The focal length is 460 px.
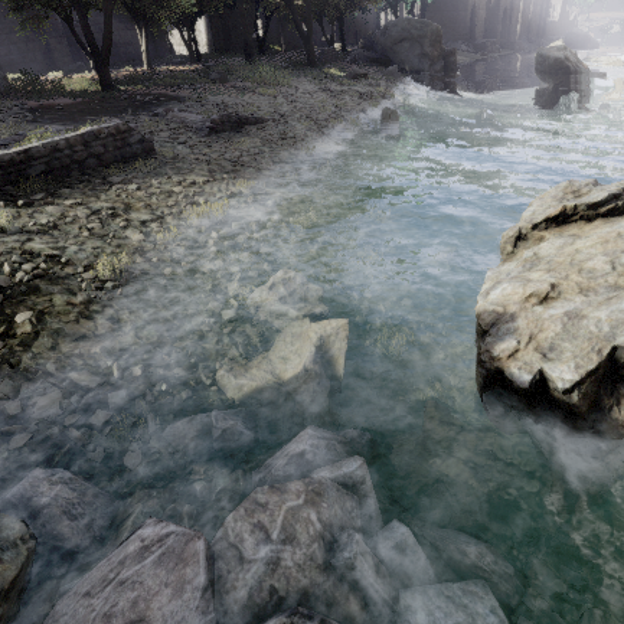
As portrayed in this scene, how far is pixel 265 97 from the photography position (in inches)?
605

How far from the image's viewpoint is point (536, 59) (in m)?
27.2

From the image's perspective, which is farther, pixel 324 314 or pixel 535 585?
pixel 324 314

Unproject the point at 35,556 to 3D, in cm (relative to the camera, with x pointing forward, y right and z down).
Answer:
(350, -185, 163)

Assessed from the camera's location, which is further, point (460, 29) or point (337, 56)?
point (460, 29)

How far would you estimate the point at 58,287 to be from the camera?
17.6 ft

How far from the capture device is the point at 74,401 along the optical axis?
14.6 ft

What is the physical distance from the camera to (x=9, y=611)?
9.55 feet

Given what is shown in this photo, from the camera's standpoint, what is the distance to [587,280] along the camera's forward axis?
3782 millimetres

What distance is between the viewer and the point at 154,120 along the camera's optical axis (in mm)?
11361

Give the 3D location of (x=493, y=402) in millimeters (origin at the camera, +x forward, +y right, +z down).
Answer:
(3847, 1543, 757)

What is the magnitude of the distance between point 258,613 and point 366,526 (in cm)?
105

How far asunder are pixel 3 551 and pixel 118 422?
1.46m

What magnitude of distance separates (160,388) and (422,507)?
278 cm

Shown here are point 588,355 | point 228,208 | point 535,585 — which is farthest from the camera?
point 228,208

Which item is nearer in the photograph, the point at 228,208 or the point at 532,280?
the point at 532,280

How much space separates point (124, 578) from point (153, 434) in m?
1.66

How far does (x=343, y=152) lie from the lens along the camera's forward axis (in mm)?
11555

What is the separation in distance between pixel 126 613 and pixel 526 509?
3.28 m

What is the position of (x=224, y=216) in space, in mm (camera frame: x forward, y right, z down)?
(7694, -1426, -1599)

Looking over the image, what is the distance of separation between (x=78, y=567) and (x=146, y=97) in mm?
13202

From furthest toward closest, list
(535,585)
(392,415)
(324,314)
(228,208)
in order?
(228,208) > (324,314) > (392,415) > (535,585)

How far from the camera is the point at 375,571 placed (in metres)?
3.16
